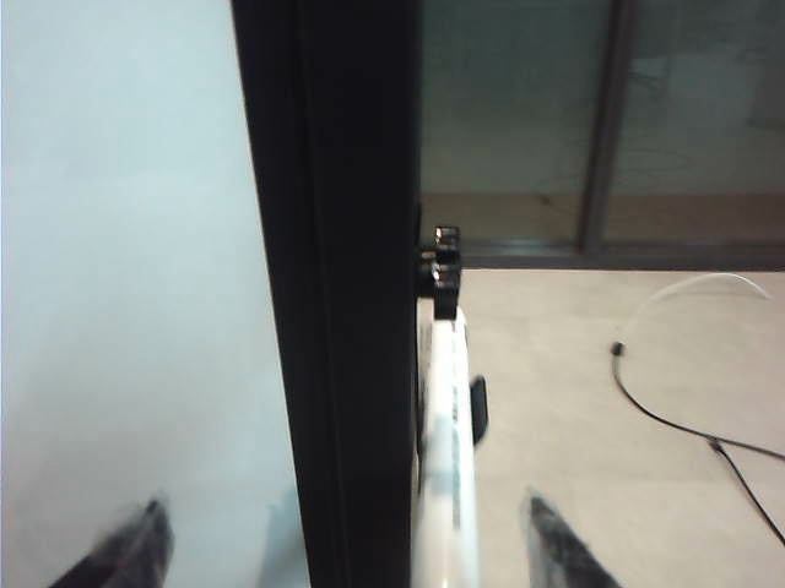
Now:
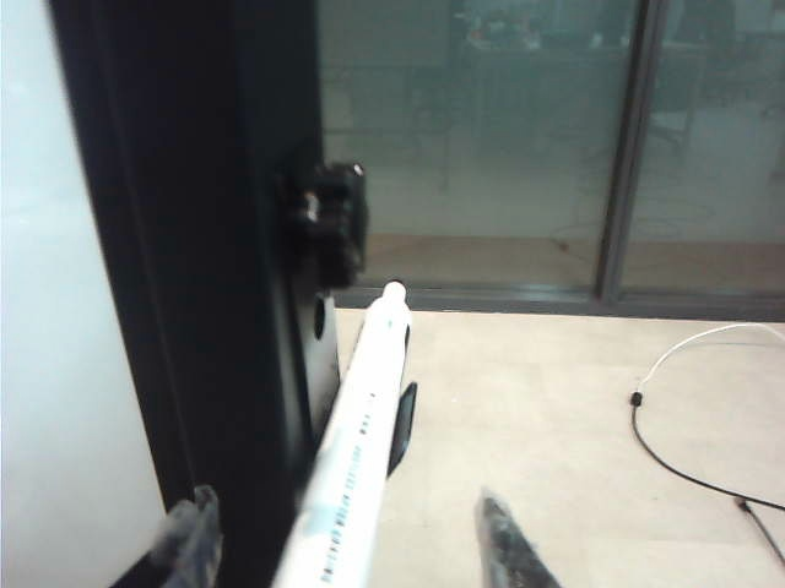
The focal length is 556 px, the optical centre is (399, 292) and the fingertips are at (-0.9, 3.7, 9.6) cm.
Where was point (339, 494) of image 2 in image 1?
[450, 465]
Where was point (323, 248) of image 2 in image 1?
[440, 294]
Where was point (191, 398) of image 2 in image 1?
[346, 404]
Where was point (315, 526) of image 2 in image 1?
[441, 489]
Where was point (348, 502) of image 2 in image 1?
[457, 471]
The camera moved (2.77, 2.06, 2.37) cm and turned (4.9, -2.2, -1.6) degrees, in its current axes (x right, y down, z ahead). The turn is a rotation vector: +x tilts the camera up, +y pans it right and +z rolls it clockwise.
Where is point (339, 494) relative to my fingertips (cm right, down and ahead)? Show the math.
Same point in image 1: (450, 465)
Lens distortion: small
Without the rotation = (450, 465) rotated by (-4.9, 2.2, 1.6) degrees = (468, 521)
Shift in x = 468 - 339 = 129 px
Pixels from centre = 468 - 399 = 69 px
Depth = (focal length × move right - pixels from centre × move ahead) / shift = (556 × 2.77 - 69 × 2.37) / 129 = (1540.12 - 163.53) / 129 = 1376.59 / 129 = 10.7 cm
Right of the camera = (x - centre x) × depth / focal length = (339 - 399) × 10.7 / 556 = -1.2 cm
Down from the camera = (y - centre y) × depth / focal length = (494 - 292) × 10.7 / 556 = 3.9 cm
Offset = (right, down, depth) - fingertips = (-1.2, 3.9, 10.7) - (-0.9, 3.7, 9.6) = (-0.3, 0.2, 1.1) cm
Between the fingers? maybe
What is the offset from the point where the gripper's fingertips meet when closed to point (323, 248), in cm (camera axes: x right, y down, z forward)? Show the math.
Same point in image 1: (440, 294)
Lens distortion: small
Without the rotation = (440, 294) rotated by (-4.9, 2.2, 1.6) degrees = (461, 343)
Shift in x = 461 - 323 = 138 px
Pixels from centre = 461 - 399 = 62 px
Depth = (focal length × move right - pixels from centre × move ahead) / shift = (556 × 2.77 - 62 × 2.37) / 138 = (1540.12 - 146.94) / 138 = 1393.18 / 138 = 10.1 cm
Right of the camera = (x - centre x) × depth / focal length = (323 - 399) × 10.1 / 556 = -1.4 cm
Down from the camera = (y - centre y) × depth / focal length = (248 - 292) × 10.1 / 556 = -0.8 cm
Offset = (right, down, depth) - fingertips = (-1.4, -0.8, 10.1) - (-0.9, 3.7, 9.6) = (-0.5, -4.5, 0.5) cm
Between the fingers? no
